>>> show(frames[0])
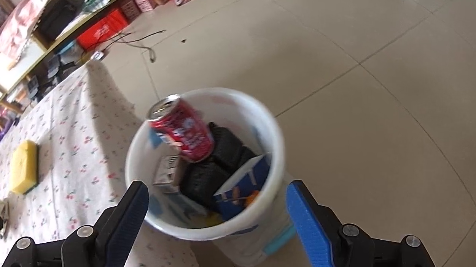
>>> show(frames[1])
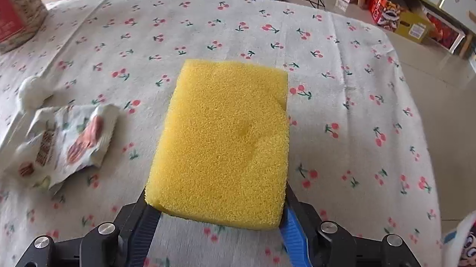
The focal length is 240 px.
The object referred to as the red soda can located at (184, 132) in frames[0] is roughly 93 millimeters long.
